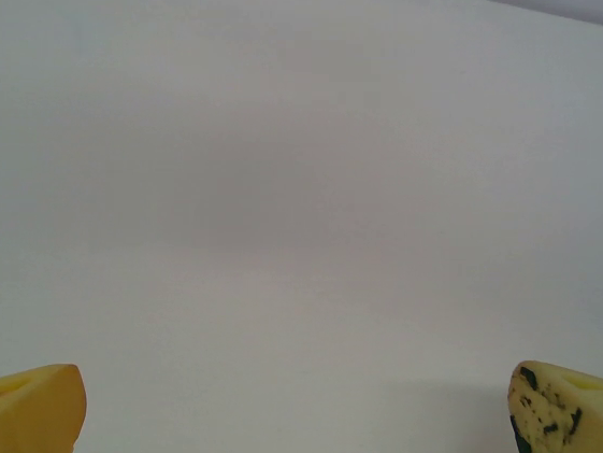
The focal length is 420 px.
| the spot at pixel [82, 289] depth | 10 inches. |
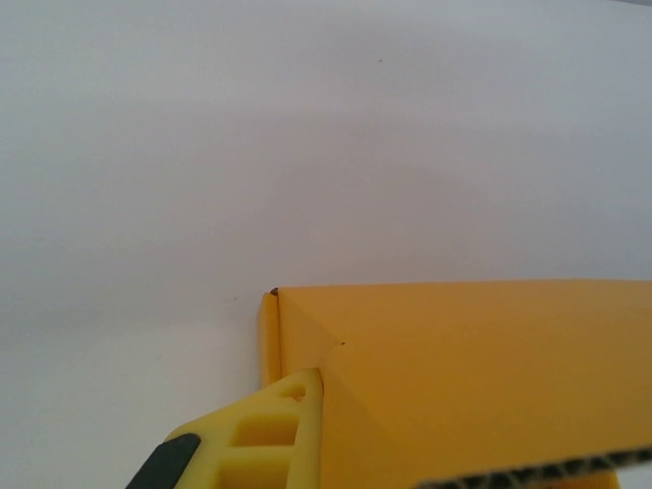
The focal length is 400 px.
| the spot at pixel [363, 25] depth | 11 inches. |
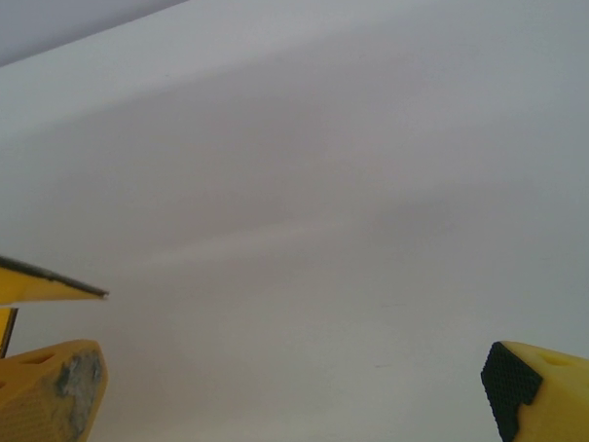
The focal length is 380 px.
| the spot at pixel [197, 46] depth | 15 inches. |
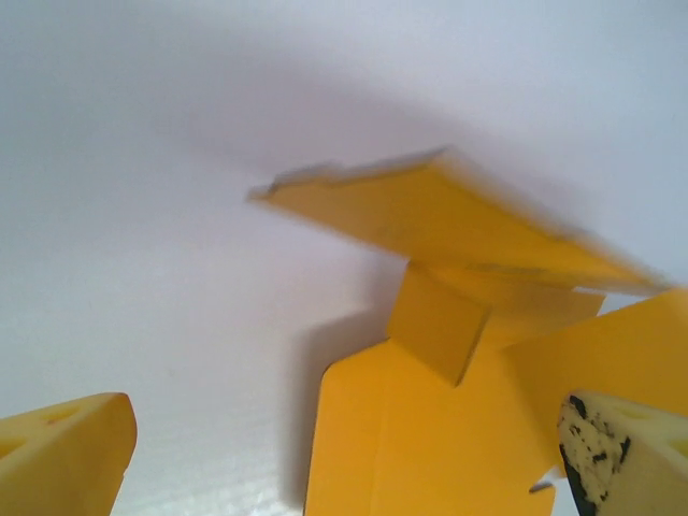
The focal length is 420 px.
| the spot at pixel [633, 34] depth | 16 inches. |
